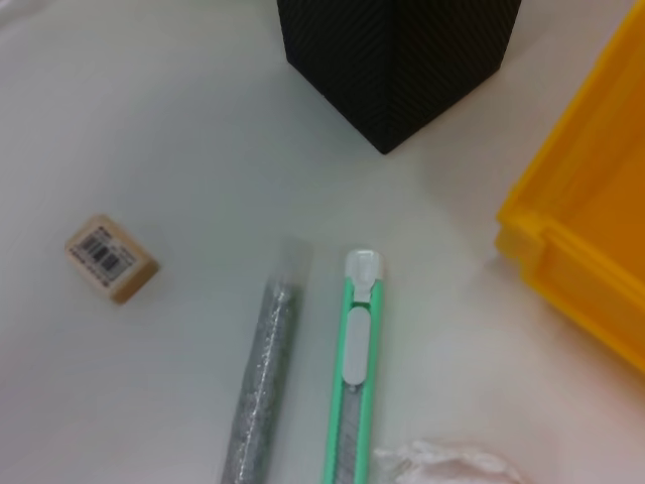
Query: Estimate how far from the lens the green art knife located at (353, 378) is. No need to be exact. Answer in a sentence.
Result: Looking through the camera, the green art knife located at (353, 378) is about 22 cm away.
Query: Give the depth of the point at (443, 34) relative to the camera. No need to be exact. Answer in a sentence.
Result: From the look of it, the point at (443, 34) is 23 cm from the camera.
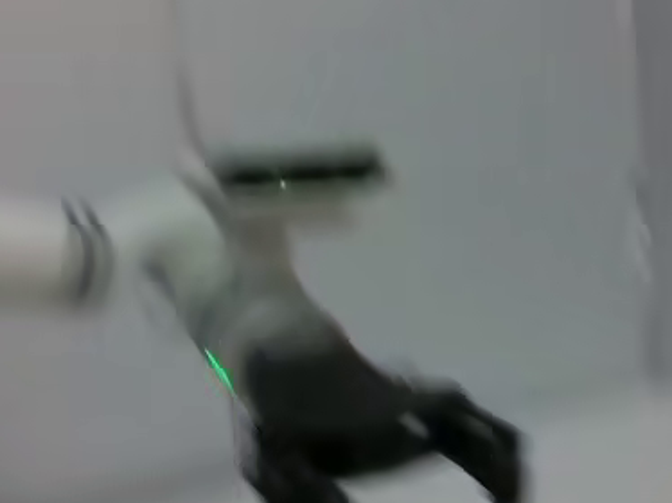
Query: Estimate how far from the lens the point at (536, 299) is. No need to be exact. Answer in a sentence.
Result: Looking through the camera, the point at (536, 299) is about 100 cm away.
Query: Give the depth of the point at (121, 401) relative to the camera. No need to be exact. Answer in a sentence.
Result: From the look of it, the point at (121, 401) is 93 cm from the camera.
